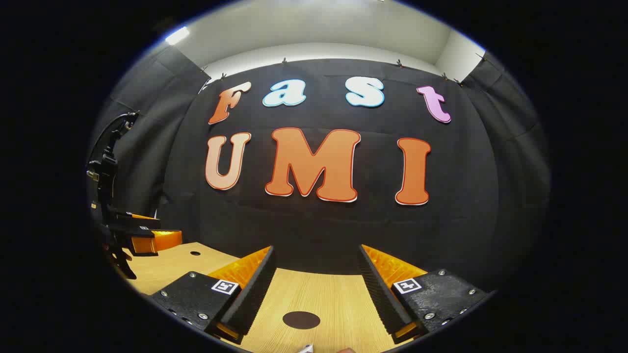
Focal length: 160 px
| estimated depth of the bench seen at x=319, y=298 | 349 millimeters |
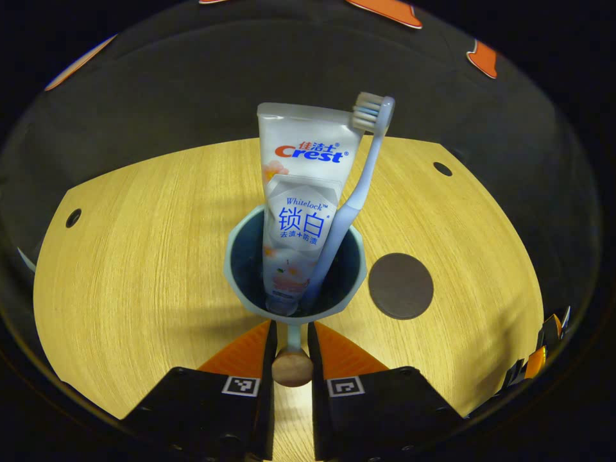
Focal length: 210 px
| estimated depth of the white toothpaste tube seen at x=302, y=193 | 97 millimeters |
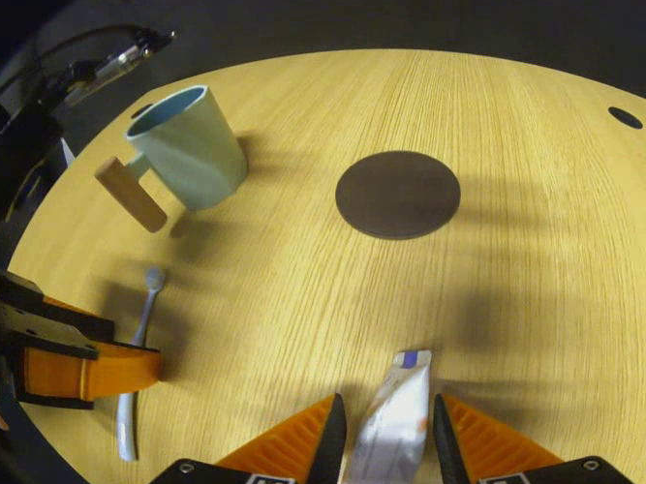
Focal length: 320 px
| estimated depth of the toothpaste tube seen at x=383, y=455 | 102 millimeters |
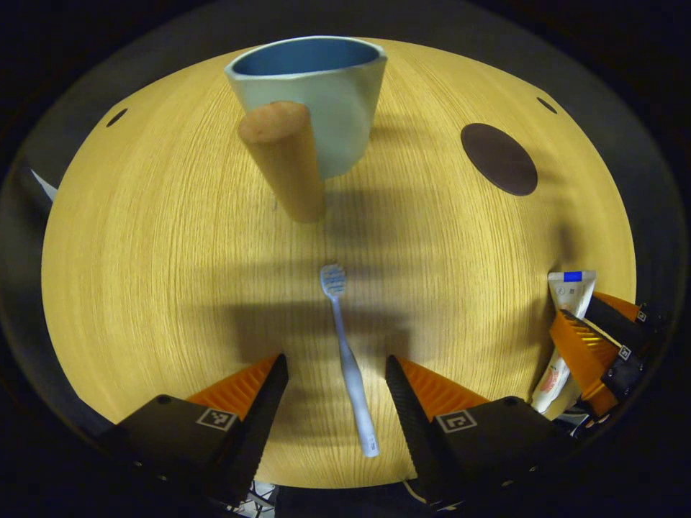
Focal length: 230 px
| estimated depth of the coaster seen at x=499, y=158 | 160 millimeters |
